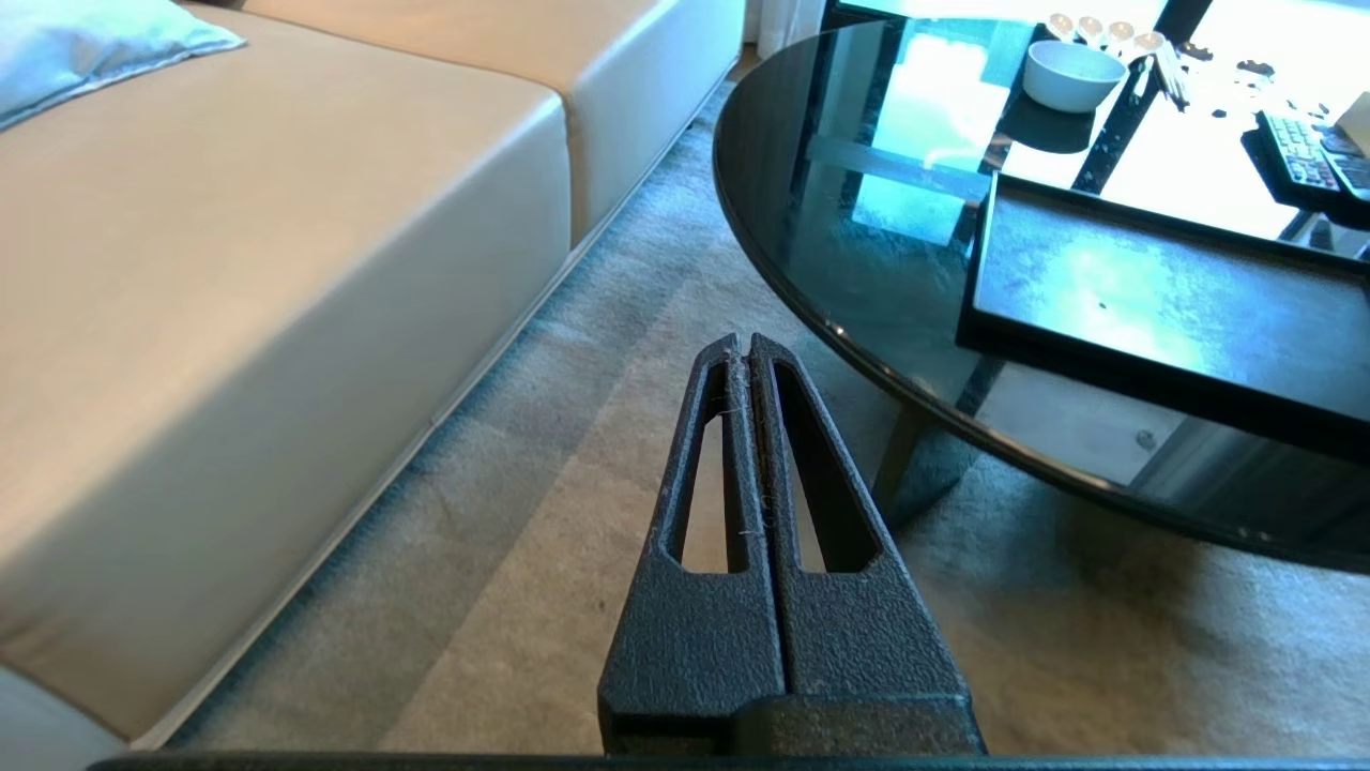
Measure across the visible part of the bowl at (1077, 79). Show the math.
Physical size ≈ 10.5 cm
Edge pixels: (1024, 66), (1112, 88)
Size in pixels = √((1112 − 1024)² + (88 − 66)²) = 91 px
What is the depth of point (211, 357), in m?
0.53
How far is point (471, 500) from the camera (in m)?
0.96
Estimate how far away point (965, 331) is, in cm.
57.5
